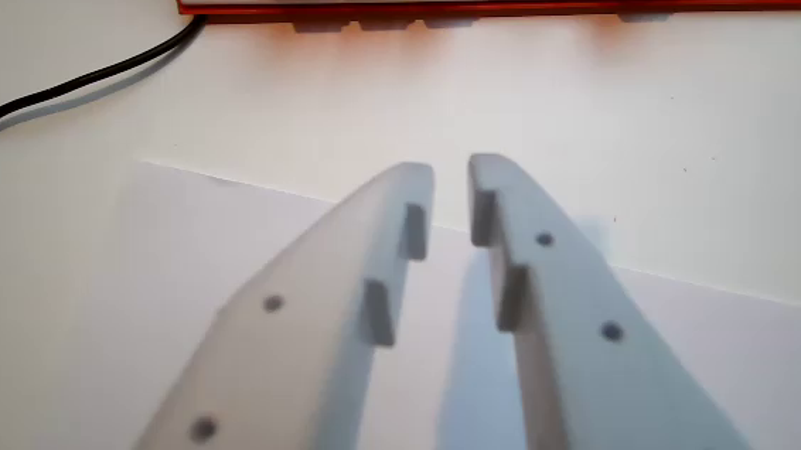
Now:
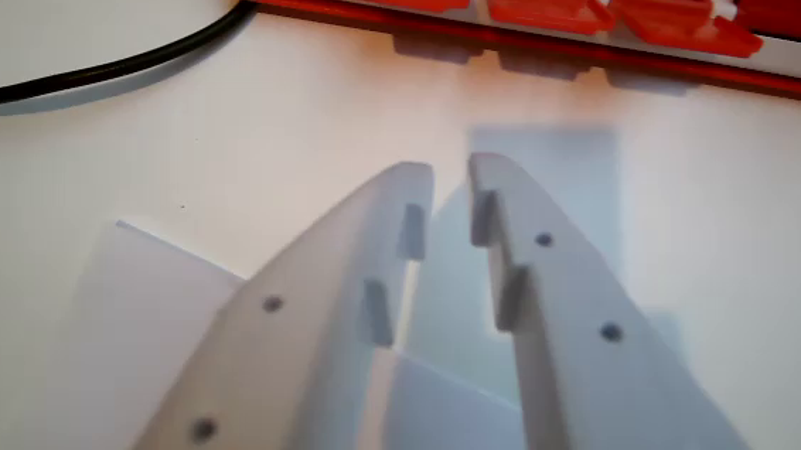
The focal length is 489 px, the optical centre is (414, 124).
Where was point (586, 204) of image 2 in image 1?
[424, 96]
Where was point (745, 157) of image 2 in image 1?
[513, 53]
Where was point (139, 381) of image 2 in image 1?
[159, 251]
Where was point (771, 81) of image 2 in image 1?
[513, 5]
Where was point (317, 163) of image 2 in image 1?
[256, 104]
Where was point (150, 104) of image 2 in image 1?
[144, 89]
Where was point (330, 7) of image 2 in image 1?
[248, 9]
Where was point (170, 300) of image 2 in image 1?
[173, 200]
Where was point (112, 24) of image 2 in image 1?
[113, 48]
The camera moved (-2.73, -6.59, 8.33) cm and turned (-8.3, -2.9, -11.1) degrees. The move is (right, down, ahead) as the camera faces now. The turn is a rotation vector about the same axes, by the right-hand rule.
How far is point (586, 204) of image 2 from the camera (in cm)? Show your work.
Same point in image 1: (424, 96)
Lens distortion: small
Without the rotation = (424, 96) rotated by (8.3, 2.9, 11.1) degrees = (461, 29)
Shift in y = 29 − 204 = -175 px
Pixels from centre = 29 − 124 = -95 px
Depth = (focal length × move down − pixels from centre × move ahead) ÷ shift = (489 × (-6.59) − (-95) × 8.33) ÷ (-175) = (-3222.51 − (-791.35)) ÷ (-175) = -2431.16 ÷ (-175) = 13.9 cm
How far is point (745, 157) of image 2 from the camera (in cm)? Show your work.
Same point in image 1: (513, 53)
Lens distortion: small
Without the rotation = (513, 53) rotated by (8.3, 2.9, 11.1) degrees = (562, 2)
Shift in x = 562 − 745 = -183 px
Pixels from centre = 562 − 414 = 148 px
Depth = (focal length × move right − pixels from centre × move ahead) ÷ shift = (489 × (-2.73) − 148 × 8.33) ÷ (-183) = (-1334.97 − 1232.84) ÷ (-183) = -2567.81 ÷ (-183) = 14.0 cm
